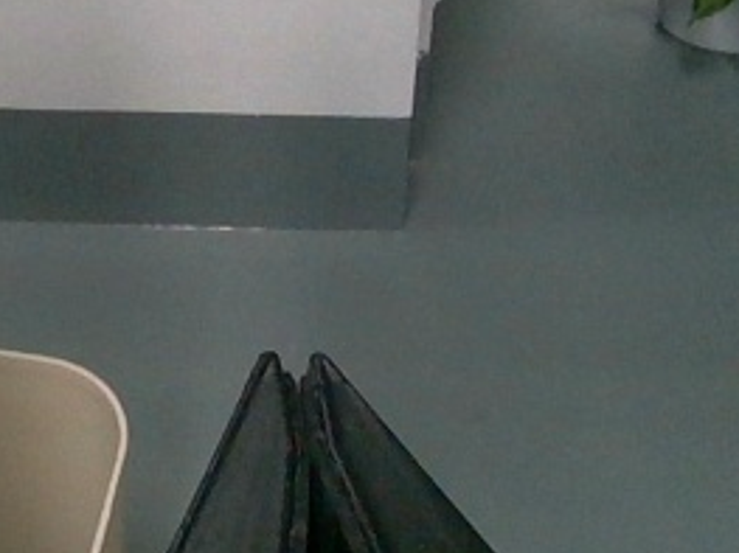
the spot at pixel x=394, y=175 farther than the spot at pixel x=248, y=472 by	888 millimeters.
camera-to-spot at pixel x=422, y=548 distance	78 millimeters.
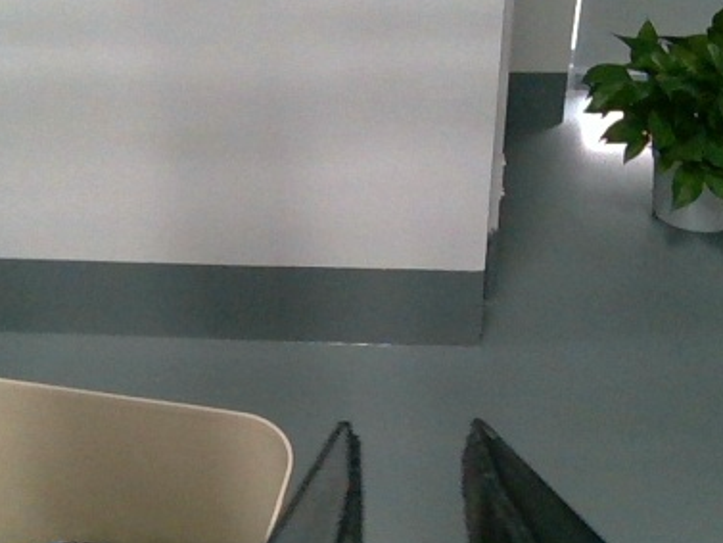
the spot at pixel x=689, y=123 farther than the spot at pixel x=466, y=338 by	164 millimeters.
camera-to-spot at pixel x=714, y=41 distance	1211 millimeters.
